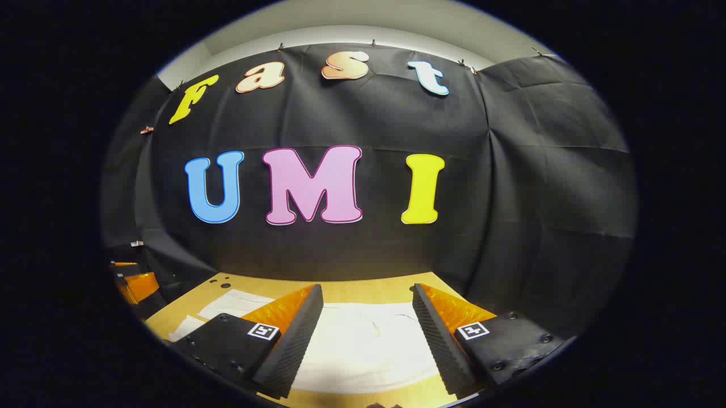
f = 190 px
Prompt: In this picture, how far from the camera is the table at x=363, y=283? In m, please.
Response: 0.704

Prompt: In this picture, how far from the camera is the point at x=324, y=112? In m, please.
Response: 0.542

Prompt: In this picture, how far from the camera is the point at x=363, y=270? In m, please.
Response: 0.693

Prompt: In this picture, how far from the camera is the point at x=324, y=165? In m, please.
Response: 0.572

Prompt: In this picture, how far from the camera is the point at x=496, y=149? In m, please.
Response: 0.671

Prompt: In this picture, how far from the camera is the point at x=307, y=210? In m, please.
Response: 0.595

